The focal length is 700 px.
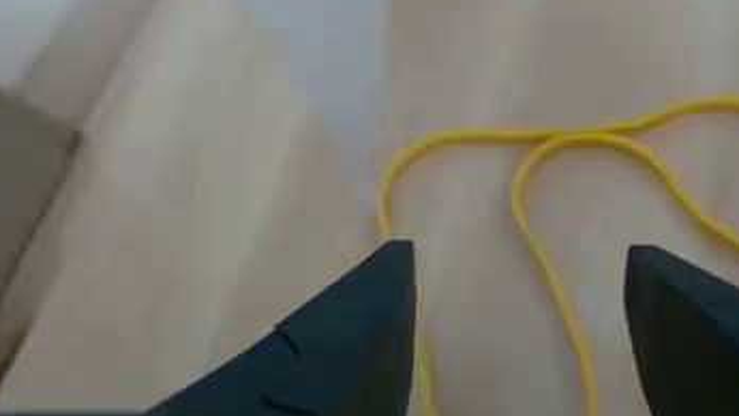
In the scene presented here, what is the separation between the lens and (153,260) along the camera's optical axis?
165mm

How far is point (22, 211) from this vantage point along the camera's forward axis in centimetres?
17.3

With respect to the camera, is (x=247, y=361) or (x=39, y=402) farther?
(x=39, y=402)

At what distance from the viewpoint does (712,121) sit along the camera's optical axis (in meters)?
0.140

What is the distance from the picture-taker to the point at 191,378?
0.494 feet

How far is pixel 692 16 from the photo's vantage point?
5.95 inches

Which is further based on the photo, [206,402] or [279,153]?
[279,153]

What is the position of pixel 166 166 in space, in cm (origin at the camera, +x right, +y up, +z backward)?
(-4.8, 1.0, -17.6)

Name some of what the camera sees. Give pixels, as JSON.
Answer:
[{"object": "yellow band", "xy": [684, 196]}]

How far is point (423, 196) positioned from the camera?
152mm

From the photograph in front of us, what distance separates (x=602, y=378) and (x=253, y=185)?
0.290 ft

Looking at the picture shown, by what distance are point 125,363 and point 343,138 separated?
0.219 feet

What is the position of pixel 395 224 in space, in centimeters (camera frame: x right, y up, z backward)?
(0.6, -0.3, -15.2)

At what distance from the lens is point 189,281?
0.526 ft

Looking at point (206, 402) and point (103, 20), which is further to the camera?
point (103, 20)

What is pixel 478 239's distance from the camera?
14.5cm

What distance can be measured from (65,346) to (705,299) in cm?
13.5

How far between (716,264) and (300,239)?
87mm
